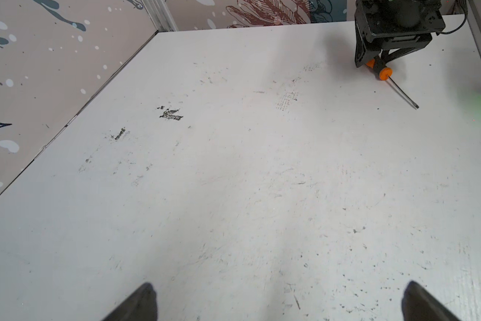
end effector lateral offset to the thin shaft	right 19.2 cm
the screwdriver left or right of hand	right
vertical error from the gripper axis to the screwdriver, wrist view	up 1.6 cm
